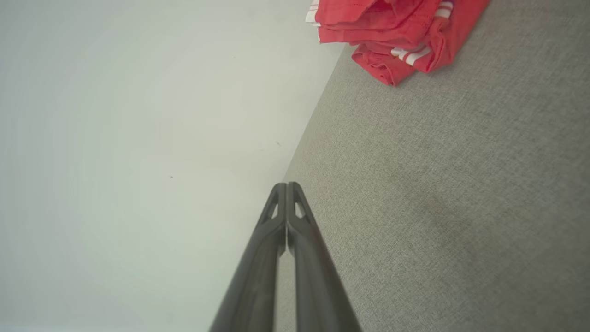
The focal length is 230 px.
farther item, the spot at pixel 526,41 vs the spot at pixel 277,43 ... The spot at pixel 277,43.
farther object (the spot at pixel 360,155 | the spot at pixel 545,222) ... The spot at pixel 360,155.
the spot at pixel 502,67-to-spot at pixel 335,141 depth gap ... 174 millimeters.
